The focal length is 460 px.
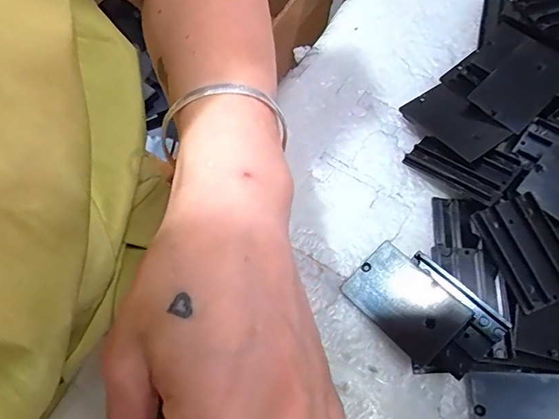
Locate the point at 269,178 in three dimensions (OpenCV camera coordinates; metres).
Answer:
(-0.004, -0.012, 0.172)

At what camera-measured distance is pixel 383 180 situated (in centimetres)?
26.7

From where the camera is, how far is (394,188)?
10.51 inches

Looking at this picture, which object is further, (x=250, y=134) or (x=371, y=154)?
(x=371, y=154)

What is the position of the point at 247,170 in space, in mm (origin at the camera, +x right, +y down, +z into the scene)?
(-12, -14, 167)

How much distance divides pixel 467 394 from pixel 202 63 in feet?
0.652

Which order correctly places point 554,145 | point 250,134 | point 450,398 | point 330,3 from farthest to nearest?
point 330,3
point 554,145
point 450,398
point 250,134

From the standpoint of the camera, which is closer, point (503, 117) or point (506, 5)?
point (503, 117)

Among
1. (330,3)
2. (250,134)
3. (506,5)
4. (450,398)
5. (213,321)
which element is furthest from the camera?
(330,3)

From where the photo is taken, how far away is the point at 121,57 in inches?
10.56

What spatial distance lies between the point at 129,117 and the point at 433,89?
18.9 cm

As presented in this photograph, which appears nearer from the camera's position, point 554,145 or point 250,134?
point 250,134

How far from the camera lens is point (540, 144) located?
0.265 metres

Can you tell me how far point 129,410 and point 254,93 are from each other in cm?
13.1

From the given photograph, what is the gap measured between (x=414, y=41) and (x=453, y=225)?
134mm

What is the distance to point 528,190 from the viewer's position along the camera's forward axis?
242 mm

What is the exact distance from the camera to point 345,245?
0.249m

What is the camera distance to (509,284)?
9.08 inches

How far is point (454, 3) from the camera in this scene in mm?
323

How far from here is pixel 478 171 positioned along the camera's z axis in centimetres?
25.5

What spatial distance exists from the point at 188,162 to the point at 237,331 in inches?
2.56

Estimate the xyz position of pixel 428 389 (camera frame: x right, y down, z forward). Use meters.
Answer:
(0.073, 0.089, 0.225)

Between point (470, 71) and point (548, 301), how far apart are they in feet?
0.480
